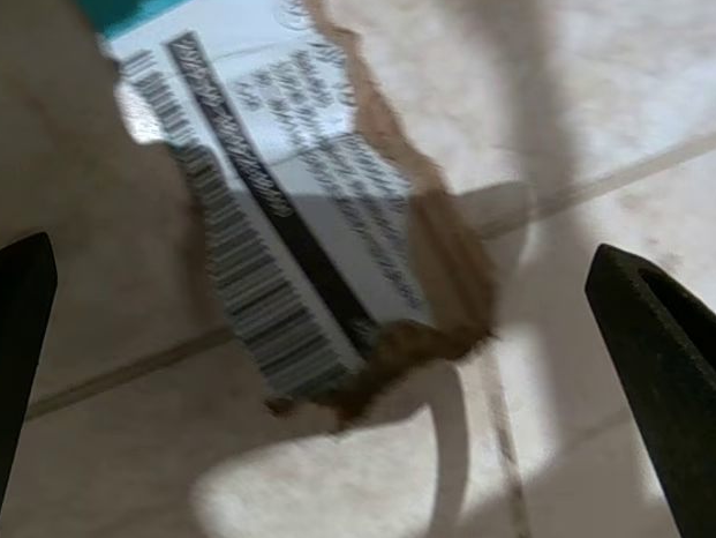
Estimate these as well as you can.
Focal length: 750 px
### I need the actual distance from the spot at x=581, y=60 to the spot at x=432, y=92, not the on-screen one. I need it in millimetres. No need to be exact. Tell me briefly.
Roughly 29 millimeters in a straight line.

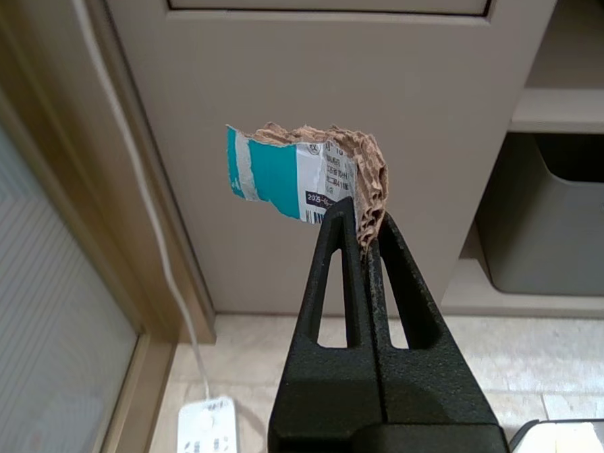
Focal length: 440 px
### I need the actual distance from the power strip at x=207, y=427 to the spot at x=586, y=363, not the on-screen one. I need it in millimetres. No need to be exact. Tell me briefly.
Roughly 663 millimeters in a straight line.

